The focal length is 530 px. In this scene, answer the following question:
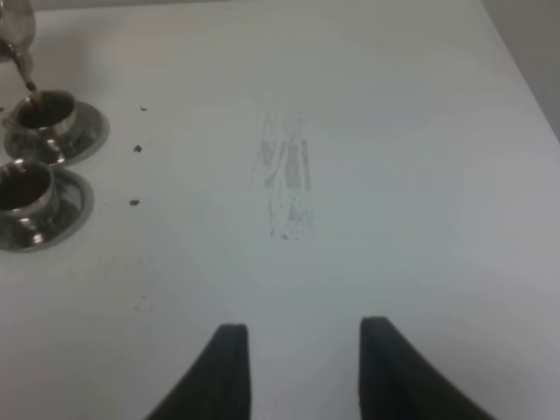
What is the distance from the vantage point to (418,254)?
43.6cm

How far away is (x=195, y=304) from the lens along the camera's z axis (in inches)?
16.11

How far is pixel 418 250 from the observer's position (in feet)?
1.437

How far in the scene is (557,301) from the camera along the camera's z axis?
40.5 cm

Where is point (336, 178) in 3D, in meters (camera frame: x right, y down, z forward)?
(0.054, -0.033, 0.491)

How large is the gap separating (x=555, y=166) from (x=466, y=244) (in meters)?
0.132

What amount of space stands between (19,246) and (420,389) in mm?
418

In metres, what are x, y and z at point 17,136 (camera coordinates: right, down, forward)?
(-0.249, -0.074, 0.509)

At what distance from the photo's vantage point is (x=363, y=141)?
1.709ft

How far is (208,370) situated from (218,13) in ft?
2.117

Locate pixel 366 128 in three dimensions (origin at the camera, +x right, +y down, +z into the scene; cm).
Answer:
(8.9, -8.7, 53.3)

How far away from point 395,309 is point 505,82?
31.3 cm

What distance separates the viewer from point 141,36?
642 millimetres

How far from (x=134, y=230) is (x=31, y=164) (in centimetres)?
10.3

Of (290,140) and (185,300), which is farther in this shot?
(290,140)

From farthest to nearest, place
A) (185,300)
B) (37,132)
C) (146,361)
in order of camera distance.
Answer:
(37,132), (185,300), (146,361)

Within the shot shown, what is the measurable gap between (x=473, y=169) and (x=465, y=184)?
0.87 inches

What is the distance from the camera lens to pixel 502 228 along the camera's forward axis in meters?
0.450

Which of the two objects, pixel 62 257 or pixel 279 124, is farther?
pixel 279 124

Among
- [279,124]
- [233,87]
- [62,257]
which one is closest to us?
[62,257]

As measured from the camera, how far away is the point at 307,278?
423 mm

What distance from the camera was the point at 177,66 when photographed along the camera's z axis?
1.978 feet

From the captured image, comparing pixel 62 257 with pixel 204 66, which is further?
pixel 204 66
